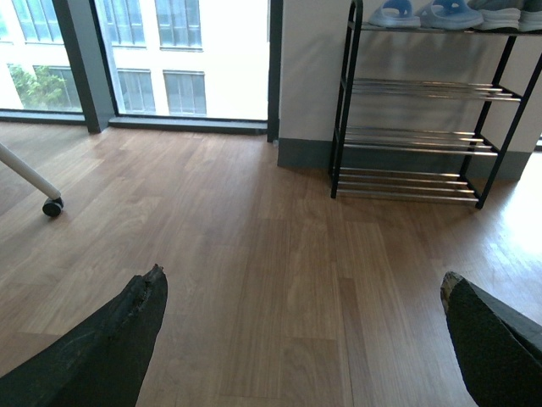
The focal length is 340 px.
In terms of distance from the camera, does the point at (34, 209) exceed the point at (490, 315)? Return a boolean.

true

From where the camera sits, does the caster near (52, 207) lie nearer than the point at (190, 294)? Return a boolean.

false

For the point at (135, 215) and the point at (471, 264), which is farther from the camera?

point at (135, 215)

